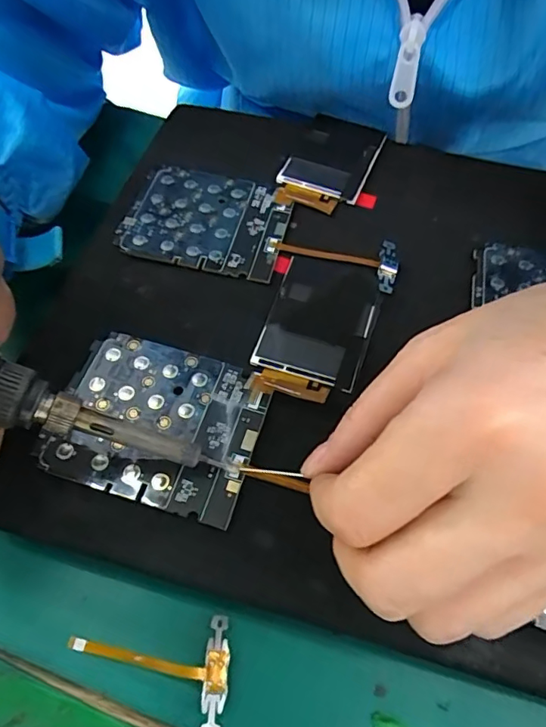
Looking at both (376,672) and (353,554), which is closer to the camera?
(353,554)

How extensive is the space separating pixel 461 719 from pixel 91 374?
7.13 inches

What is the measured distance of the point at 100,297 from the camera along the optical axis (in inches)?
9.05

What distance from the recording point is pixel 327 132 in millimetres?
282

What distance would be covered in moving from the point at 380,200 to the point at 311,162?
0.043 m

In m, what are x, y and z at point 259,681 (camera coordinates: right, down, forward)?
(-0.005, 0.110, 0.174)

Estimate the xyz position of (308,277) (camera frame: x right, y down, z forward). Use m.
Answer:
(0.016, -0.039, 0.230)

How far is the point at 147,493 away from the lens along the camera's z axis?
0.178 metres

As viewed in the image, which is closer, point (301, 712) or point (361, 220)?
point (301, 712)

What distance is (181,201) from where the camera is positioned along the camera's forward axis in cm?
25.0

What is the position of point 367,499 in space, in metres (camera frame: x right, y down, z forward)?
(0.024, 0.034, 0.125)

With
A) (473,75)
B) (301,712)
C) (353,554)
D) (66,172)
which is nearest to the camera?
(353,554)

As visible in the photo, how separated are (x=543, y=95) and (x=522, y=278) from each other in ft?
0.278

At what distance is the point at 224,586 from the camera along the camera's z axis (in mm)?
167

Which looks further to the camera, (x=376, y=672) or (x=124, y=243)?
(x=124, y=243)

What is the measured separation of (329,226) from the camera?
0.249 m

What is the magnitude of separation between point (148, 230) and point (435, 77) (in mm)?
145

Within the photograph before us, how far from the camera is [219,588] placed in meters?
0.167

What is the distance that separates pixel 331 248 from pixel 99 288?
0.110 m

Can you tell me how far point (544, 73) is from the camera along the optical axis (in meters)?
0.219

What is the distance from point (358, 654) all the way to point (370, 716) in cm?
1.8

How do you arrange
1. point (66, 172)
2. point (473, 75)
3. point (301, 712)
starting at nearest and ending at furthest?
1. point (301, 712)
2. point (473, 75)
3. point (66, 172)

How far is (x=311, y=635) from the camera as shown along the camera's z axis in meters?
0.181
